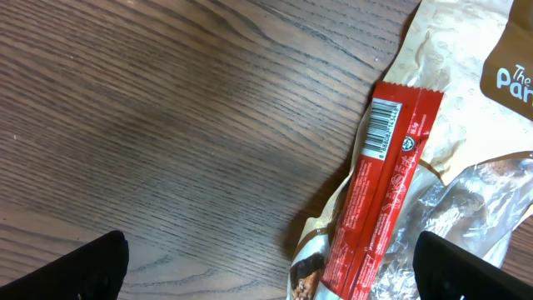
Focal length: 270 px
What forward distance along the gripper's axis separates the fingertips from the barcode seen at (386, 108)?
7.4 centimetres more.
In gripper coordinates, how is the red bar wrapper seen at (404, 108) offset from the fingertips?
Estimate: 7.4 centimetres to the right, 2.9 centimetres up and 6.9 centimetres forward.
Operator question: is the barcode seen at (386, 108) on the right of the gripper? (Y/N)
Y.
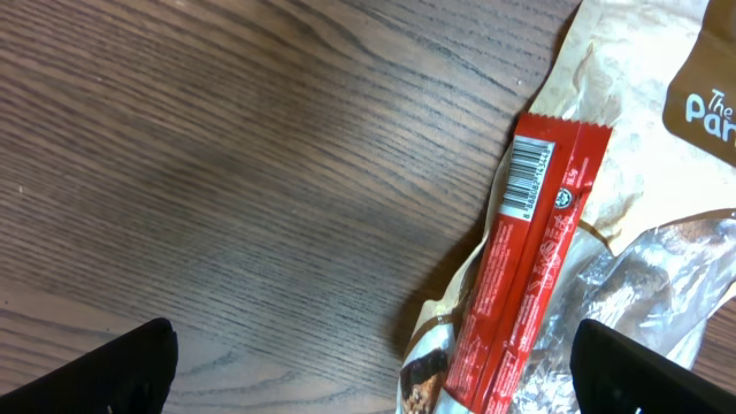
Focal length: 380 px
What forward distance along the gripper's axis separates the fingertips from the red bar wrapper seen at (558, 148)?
7.0 centimetres more.
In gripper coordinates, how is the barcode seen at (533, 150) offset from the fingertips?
Estimate: 6.6 centimetres to the right, 2.7 centimetres up and 7.4 centimetres forward.
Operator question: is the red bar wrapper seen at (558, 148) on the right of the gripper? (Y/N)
Y.
